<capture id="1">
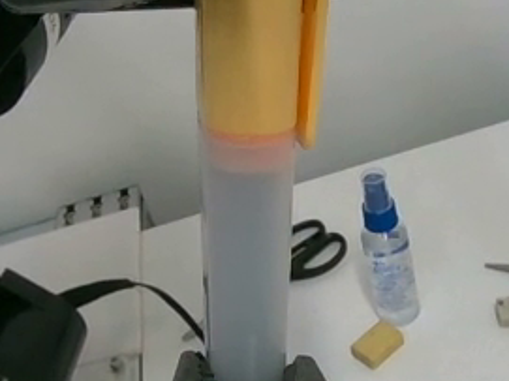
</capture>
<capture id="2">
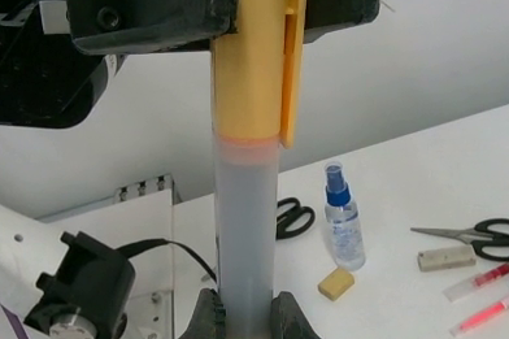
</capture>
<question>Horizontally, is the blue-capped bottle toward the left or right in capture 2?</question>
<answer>right</answer>
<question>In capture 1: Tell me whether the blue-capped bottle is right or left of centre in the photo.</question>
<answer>right</answer>
